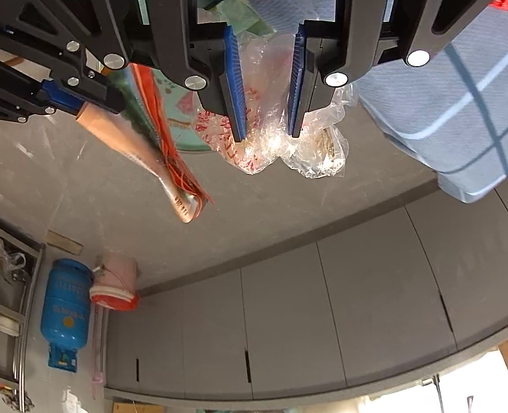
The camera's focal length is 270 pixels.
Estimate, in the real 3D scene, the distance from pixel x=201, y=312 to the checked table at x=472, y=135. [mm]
1359 mm

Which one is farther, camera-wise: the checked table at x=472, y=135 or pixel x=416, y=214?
pixel x=416, y=214

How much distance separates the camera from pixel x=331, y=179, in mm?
986 mm

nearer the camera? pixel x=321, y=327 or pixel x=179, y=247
pixel x=321, y=327

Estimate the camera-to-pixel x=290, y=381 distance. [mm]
902 mm

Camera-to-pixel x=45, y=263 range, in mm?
1375 mm

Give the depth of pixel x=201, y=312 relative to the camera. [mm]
1310 mm

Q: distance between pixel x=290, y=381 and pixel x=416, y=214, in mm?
854 mm

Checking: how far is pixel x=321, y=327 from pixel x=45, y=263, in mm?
1707 mm

